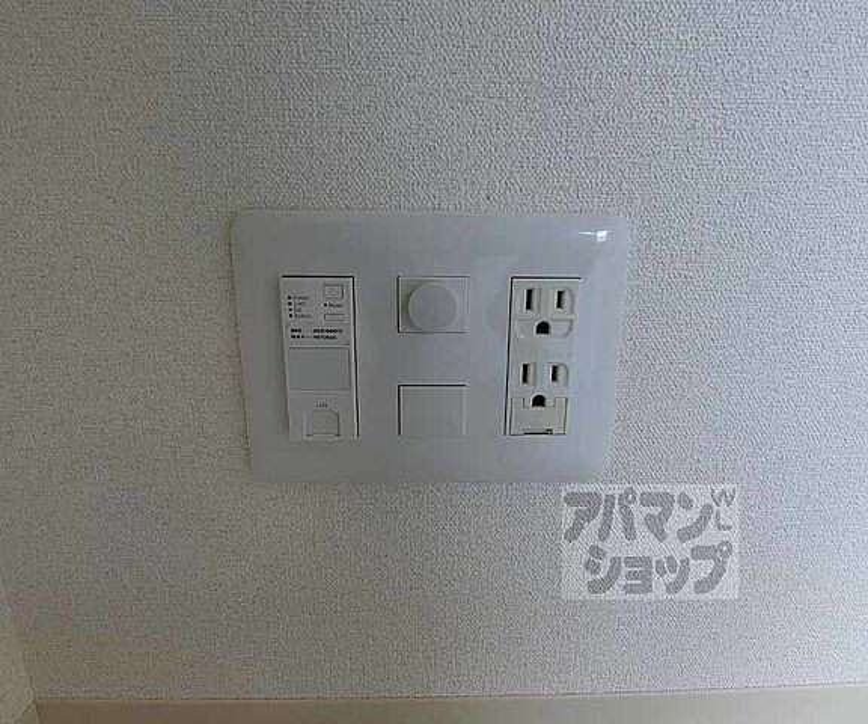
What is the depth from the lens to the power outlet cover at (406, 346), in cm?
20.8
